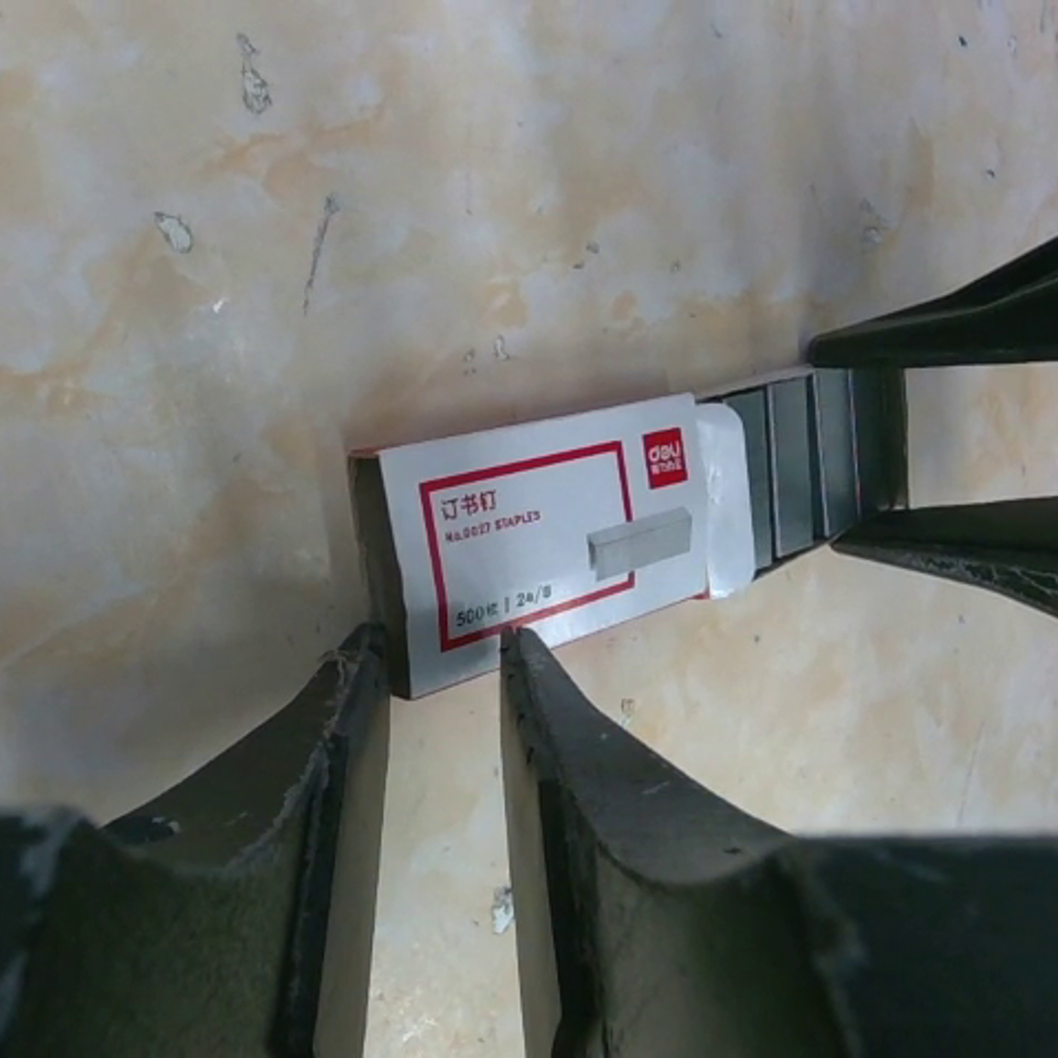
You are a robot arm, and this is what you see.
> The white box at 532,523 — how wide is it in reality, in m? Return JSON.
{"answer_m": 0.037}
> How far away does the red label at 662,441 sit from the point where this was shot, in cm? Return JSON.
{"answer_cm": 17.1}
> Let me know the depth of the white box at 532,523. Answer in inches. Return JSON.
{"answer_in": 6.1}
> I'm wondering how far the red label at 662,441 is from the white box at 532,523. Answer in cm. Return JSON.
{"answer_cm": 3.3}
